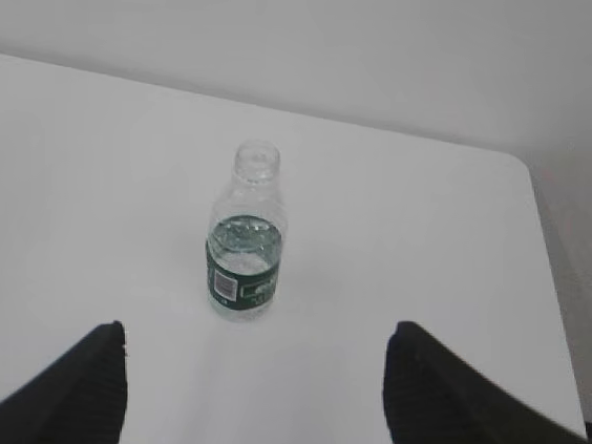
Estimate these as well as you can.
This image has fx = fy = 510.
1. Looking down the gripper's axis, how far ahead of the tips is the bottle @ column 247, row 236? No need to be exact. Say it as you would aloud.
Ten inches.
